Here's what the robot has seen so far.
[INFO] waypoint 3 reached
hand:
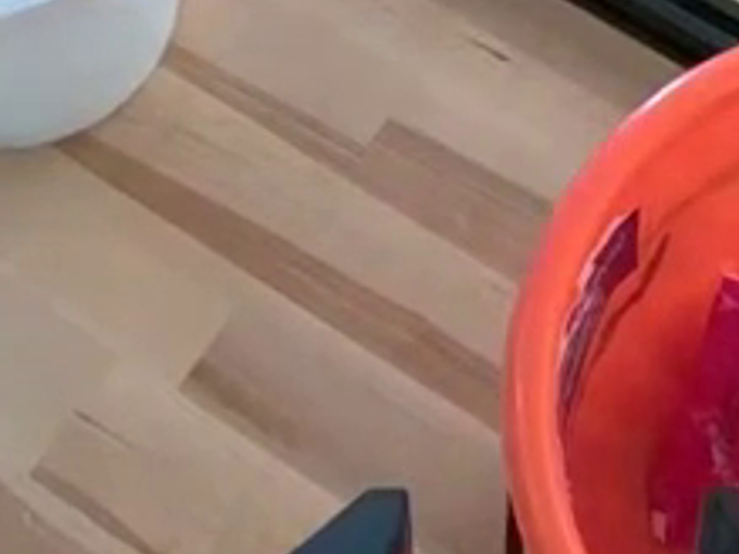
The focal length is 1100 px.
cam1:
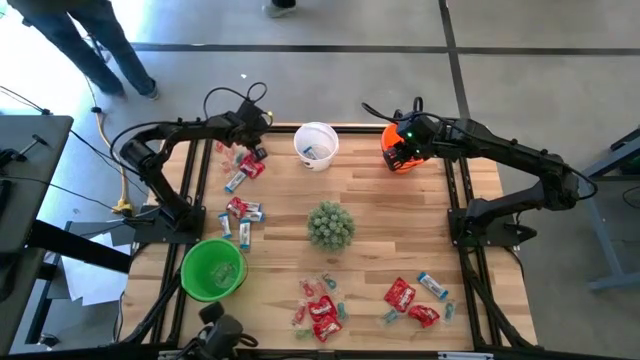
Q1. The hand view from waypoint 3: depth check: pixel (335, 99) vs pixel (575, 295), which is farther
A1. Looking at pixel (335, 99) and pixel (575, 295), the one further back is pixel (335, 99).

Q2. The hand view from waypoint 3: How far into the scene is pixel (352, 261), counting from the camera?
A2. Pixel (352, 261) appears at a camera distance of 35.9 cm.

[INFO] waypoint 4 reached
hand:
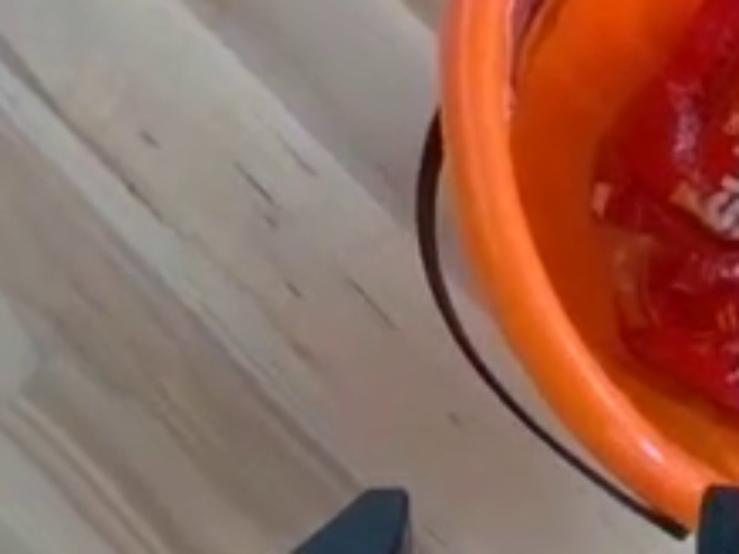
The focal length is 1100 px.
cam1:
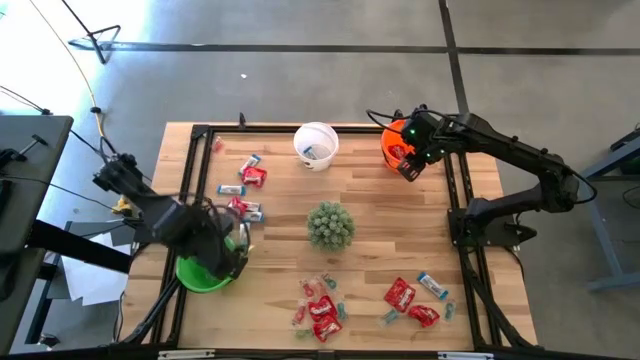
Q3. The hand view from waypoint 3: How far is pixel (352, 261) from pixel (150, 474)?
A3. distance from pixel (352, 261) to pixel (150, 474) is roughly 9.2 cm

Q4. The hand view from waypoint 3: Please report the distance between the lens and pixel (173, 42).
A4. The picture puts pixel (173, 42) at a depth of 38.7 cm.

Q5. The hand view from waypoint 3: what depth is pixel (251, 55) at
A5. From where the picture was taken, pixel (251, 55) is about 38.4 cm away.

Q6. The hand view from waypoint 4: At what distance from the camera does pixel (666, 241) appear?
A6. The camera's distance to pixel (666, 241) comes out to 29.5 cm.

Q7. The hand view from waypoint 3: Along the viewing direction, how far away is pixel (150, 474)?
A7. Looking through the camera, pixel (150, 474) is about 34.1 cm away.

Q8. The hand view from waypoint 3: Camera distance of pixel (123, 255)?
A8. The depth at pixel (123, 255) is 36.5 cm.

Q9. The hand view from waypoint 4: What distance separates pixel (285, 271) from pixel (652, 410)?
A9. Pixel (652, 410) lies at a distance from pixel (285, 271) of about 11.2 cm.

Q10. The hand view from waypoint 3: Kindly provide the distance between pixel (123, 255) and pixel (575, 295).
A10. Pixel (123, 255) and pixel (575, 295) sit about 19.0 cm from each other.

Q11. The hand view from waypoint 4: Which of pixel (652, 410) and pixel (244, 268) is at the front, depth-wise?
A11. The nearer to the camera, of pixel (652, 410) and pixel (244, 268), is pixel (652, 410).

